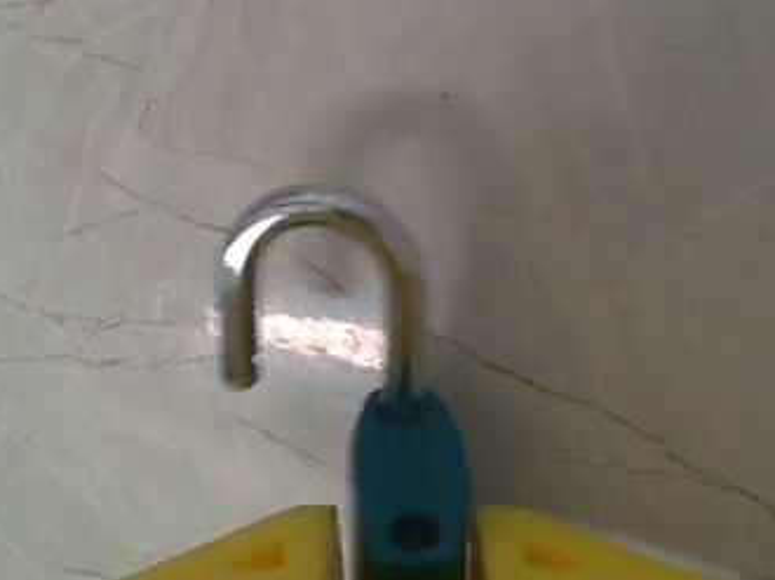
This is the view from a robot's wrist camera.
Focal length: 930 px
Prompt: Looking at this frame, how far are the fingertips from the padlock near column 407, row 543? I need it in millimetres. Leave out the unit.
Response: 10

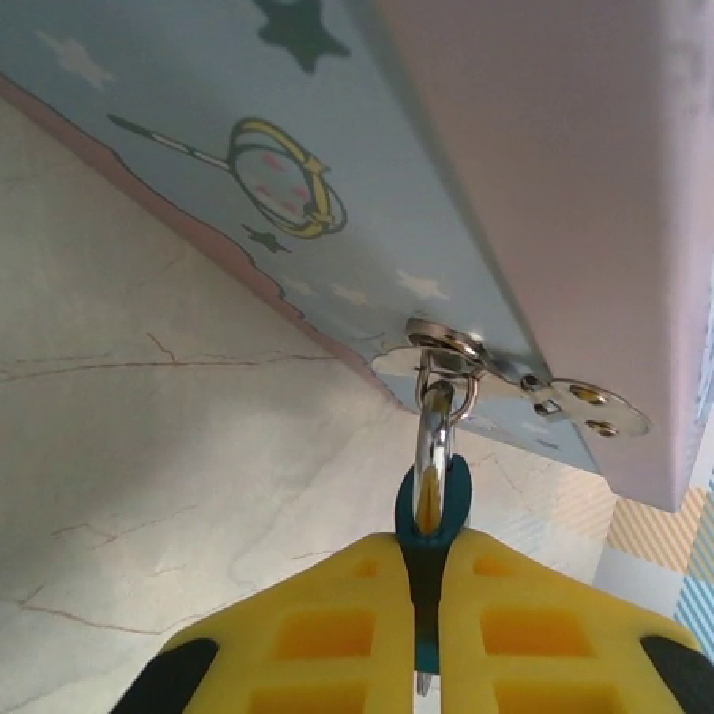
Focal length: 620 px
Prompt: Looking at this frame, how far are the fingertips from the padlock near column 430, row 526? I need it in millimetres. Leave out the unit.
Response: 11

